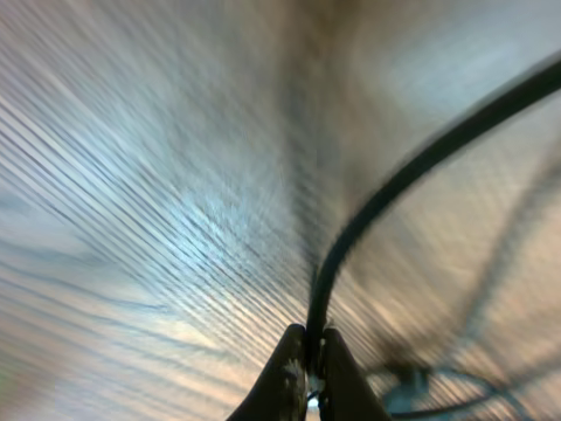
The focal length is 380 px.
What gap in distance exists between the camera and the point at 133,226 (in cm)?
13.5

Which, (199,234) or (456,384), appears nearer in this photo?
(199,234)

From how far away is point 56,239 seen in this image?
0.462 ft

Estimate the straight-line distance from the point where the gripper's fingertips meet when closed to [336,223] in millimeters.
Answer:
45

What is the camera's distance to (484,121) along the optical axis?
10.6 cm

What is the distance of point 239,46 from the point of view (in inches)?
4.07

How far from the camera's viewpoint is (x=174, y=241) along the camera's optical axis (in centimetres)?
13.7

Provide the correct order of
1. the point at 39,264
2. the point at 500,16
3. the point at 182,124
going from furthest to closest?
1. the point at 39,264
2. the point at 182,124
3. the point at 500,16

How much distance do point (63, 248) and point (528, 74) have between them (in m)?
0.161

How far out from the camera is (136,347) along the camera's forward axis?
0.544ft

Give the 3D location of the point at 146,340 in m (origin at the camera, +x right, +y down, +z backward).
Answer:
(-0.055, 0.054, -0.163)

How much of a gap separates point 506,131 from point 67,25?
0.126 meters

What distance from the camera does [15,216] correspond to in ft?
0.452

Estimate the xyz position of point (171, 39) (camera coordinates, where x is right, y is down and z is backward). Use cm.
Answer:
(-2.9, -4.6, -10.4)

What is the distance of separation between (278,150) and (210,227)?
0.037 meters

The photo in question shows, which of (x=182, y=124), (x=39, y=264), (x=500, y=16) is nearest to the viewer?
(x=500, y=16)

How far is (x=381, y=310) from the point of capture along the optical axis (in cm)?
14.4

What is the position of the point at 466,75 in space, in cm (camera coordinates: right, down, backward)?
(5.2, -3.8, -10.0)

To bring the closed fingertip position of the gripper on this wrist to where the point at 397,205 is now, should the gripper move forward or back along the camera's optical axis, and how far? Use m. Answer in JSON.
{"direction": "forward", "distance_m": 0.027}

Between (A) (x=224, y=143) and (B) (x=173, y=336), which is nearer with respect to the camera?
(A) (x=224, y=143)

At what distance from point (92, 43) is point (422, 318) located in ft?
0.468

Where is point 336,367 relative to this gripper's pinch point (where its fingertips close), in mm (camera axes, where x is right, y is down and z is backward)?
(2, -5, 25)

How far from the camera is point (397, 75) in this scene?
10.2 cm

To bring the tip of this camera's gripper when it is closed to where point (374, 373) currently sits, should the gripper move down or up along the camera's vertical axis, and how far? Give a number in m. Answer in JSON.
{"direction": "down", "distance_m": 0.037}

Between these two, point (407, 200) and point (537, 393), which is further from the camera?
point (537, 393)

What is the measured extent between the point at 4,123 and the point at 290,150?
8.6cm
